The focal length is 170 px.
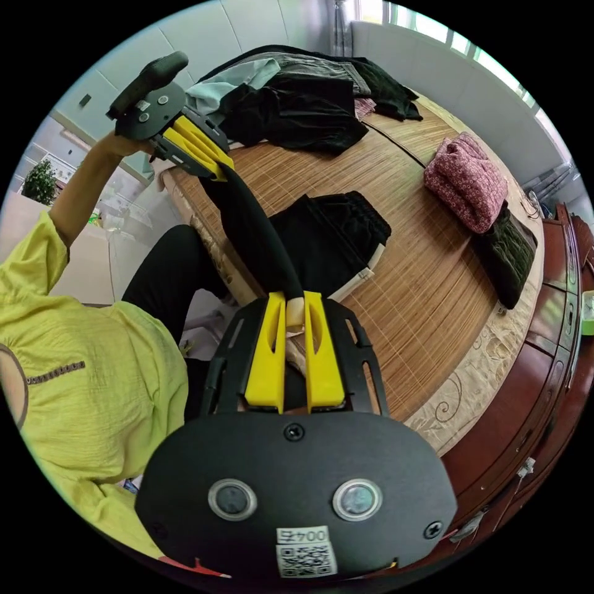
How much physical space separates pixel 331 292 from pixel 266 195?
33.1 cm

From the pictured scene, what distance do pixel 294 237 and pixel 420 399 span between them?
539mm

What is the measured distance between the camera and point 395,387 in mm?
361

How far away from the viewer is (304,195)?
0.375 meters

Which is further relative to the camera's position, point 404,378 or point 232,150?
point 232,150

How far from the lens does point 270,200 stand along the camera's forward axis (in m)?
0.429

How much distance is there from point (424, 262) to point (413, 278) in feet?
0.214

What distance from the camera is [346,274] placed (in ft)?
1.194

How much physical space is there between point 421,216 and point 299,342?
1.641 feet

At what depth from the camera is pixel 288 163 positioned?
1.434 ft

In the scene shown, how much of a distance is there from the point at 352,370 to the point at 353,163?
0.598 meters

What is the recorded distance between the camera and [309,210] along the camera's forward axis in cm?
38.1

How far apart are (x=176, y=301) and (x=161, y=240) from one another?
18.8 cm

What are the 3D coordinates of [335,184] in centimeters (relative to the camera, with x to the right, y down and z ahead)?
(10.8, -33.3, 42.1)

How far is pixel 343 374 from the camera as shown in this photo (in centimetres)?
6.8

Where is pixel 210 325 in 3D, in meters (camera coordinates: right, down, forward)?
(-0.464, 0.133, 0.853)

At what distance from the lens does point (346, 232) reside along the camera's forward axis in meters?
0.367

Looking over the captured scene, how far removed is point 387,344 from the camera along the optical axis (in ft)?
1.245

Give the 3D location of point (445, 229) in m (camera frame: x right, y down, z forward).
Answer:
(0.455, -0.220, 0.385)

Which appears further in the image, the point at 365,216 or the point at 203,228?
the point at 203,228
